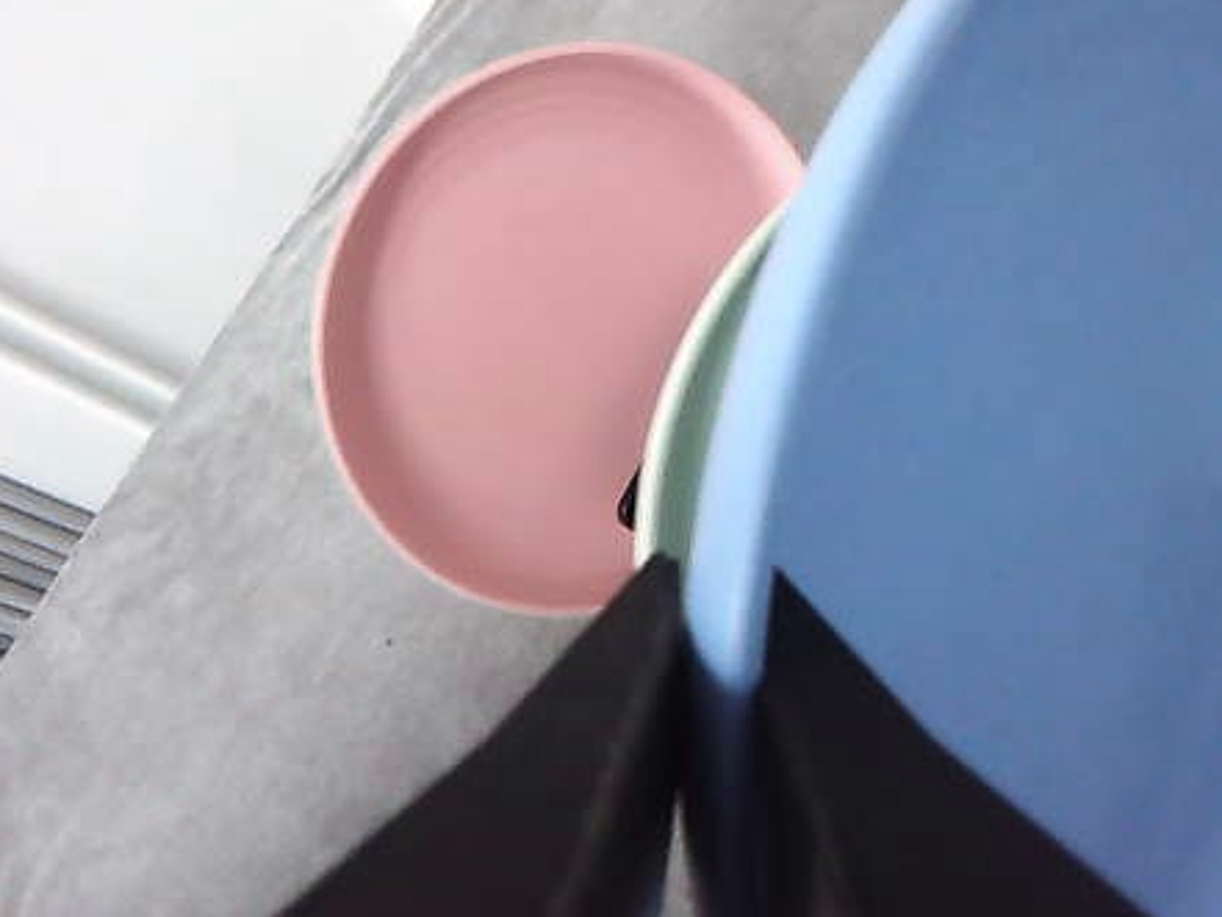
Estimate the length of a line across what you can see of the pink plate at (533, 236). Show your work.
True size ≈ 18.5 cm
Edge pixels: (416, 558), (634, 49)
Apparent size = √((634 − 416)² + (558 − 49)²) = 554 px
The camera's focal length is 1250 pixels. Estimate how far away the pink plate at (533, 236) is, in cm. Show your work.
Depth = focal length × true size ÷ apparent size = 1250 × 18.5 ÷ 554 = 41.7 cm
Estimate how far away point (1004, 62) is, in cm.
12.7
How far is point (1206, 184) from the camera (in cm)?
15.4
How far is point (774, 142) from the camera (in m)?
0.434
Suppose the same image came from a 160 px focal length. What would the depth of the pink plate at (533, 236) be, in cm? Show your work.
Depth = focal length × true size ÷ apparent size = 160 × 18.5 ÷ 554 = 5.3 cm
